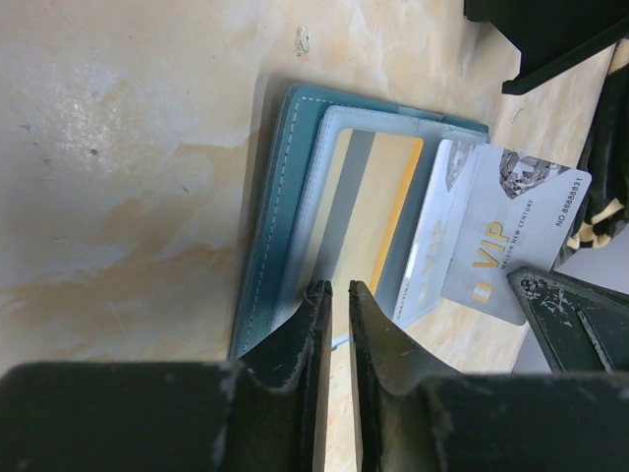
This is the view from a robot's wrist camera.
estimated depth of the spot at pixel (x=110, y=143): 88 mm
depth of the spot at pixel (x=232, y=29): 100 mm
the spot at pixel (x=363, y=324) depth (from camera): 108 mm
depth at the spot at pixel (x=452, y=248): 220 mm
